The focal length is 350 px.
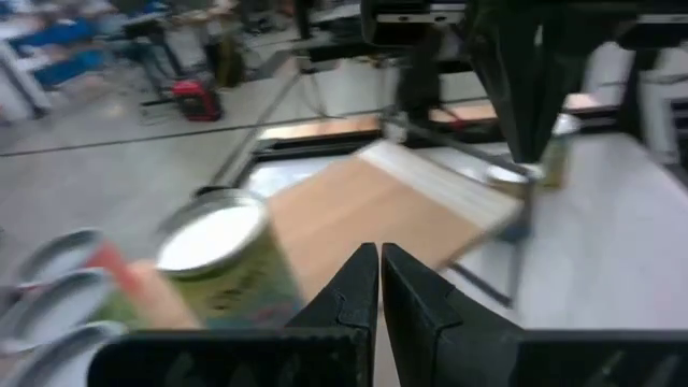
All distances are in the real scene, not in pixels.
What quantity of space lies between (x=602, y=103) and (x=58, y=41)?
251.57 inches

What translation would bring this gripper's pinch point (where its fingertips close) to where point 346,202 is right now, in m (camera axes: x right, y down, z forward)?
(-0.011, -0.013, 0.241)

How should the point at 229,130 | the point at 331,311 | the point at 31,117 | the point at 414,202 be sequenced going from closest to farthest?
1. the point at 331,311
2. the point at 414,202
3. the point at 229,130
4. the point at 31,117

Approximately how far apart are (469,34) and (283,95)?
3.782 m

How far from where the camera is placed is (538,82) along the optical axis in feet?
0.584

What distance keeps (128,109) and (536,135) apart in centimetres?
518.5

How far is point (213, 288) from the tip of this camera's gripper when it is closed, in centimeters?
10.6

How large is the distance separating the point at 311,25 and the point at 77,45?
555.7cm

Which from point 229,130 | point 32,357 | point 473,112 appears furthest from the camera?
point 229,130

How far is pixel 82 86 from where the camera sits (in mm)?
5167

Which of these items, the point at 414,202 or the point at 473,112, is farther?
the point at 473,112

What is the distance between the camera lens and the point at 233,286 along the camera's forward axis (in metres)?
0.180

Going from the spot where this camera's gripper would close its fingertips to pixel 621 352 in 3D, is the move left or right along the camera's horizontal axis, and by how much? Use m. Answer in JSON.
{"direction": "right", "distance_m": 0.018}

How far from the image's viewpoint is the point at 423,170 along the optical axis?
1.220 feet

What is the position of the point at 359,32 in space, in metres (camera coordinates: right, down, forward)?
(0.035, -0.460, 0.974)

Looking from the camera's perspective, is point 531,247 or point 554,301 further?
point 531,247

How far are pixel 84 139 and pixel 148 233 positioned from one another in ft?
8.138

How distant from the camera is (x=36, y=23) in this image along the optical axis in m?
4.583

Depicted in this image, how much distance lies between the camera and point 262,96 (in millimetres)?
3833

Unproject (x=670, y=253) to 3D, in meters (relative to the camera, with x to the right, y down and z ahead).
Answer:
(0.375, 0.066, 0.400)

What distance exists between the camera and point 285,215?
1.155 feet

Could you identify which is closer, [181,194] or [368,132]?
[368,132]

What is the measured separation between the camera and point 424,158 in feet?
1.279

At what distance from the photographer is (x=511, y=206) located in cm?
29.9

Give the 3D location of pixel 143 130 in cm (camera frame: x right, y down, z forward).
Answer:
(-217.0, -70.5, 368.6)

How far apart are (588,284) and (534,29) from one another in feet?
1.106

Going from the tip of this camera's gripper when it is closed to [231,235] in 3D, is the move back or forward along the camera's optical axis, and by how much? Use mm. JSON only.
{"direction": "forward", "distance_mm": 74}
